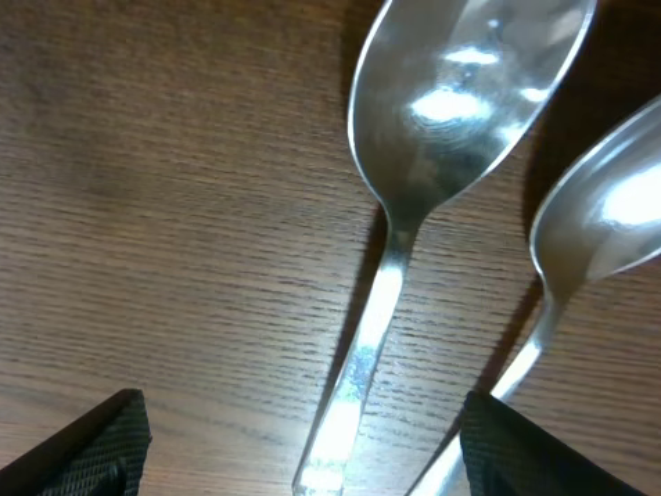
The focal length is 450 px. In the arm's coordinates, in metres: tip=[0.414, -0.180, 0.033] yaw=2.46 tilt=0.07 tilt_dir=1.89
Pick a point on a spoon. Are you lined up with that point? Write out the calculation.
Spoon: at (658, 175)
Where the gripper would land: (291, 304)
Offset right in the image ≈ 0.081 m
Offset up in the image ≈ 0.044 m
Image right, in the arm's axes = (cos(yaw), sin(yaw)) = (cos(2.46), sin(2.46)) = (-0.777, 0.630)
Image up, in the arm's axes = (-sin(yaw), cos(yaw)) = (-0.630, -0.777)
Move = offset right × image right + offset up × image up = 0.081 × (-0.777, 0.630) + 0.044 × (-0.630, -0.777) = (-0.091, 0.017) m
Target = tip + move = (0.414, -0.180) + (-0.091, 0.017) = (0.323, -0.163) m
Length of the move = √((-0.091)² + 0.017²) = 0.093 m
Lined up (within 0.02 m)? 0.093 ≥ 0.02, so no
